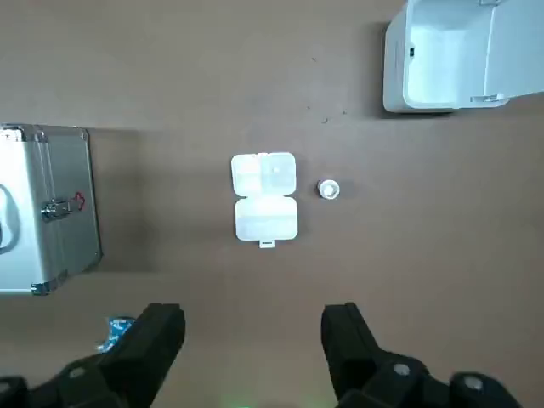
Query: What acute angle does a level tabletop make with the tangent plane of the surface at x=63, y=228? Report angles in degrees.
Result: 89°
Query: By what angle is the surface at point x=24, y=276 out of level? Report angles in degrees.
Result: 2°
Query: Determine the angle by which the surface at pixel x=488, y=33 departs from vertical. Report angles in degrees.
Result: 6°
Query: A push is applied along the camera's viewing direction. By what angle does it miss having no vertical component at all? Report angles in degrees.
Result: 79°
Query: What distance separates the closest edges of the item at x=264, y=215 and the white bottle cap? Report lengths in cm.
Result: 4 cm
